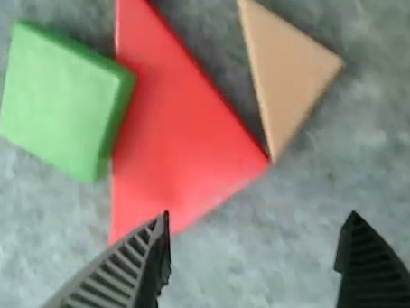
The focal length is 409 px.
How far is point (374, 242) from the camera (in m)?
0.10
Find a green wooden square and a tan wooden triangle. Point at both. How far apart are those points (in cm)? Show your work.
Green wooden square: pixel (62, 101), depth: about 13.7 cm
Tan wooden triangle: pixel (286, 64), depth: about 12.7 cm
Gap across the image: about 7.3 cm
Depth gap = 13.7 - 12.7 = 1.0 cm
Total distance = sqrt(gap across the image^2 + depth gap^2) = sqrt(7.3^2 + 1.0^2) = 7.4 cm
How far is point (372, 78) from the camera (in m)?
0.13
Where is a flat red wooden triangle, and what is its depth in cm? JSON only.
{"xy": [170, 155], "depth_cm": 14.9}
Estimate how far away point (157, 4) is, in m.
0.13
